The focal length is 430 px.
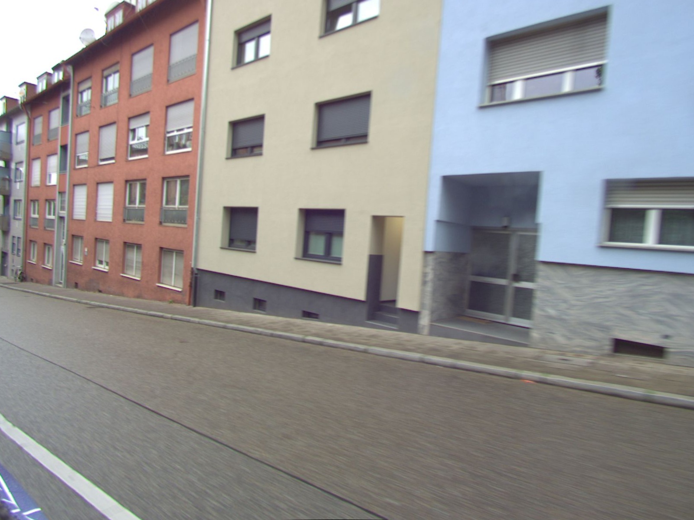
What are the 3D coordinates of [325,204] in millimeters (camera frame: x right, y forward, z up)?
(-547, 10954, 1366)

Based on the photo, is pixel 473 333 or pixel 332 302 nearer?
pixel 473 333

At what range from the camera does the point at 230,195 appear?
13773 millimetres

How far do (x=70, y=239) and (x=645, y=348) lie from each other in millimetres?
26785

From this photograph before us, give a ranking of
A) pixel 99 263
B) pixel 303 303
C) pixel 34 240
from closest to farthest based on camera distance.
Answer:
1. pixel 303 303
2. pixel 99 263
3. pixel 34 240

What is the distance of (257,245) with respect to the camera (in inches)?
503

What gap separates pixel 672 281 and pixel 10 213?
4143cm

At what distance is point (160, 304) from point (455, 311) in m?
12.2

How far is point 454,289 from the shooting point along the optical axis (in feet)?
32.3

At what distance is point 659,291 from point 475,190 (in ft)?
14.1

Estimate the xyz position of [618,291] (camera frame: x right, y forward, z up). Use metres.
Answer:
(4.27, 6.89, -0.48)

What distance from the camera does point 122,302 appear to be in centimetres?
1803

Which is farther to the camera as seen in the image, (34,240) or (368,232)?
(34,240)

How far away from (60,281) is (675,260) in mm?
29532

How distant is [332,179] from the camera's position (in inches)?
425

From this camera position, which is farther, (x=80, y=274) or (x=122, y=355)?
(x=80, y=274)

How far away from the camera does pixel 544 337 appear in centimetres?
875

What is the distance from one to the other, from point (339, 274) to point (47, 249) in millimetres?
25533

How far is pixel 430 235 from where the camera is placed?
8997 millimetres

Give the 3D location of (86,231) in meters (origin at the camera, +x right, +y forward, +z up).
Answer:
(-13.64, 22.46, 1.46)

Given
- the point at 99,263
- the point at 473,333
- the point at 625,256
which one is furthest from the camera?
the point at 99,263

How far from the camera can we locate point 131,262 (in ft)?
63.3

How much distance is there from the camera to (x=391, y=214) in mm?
9621
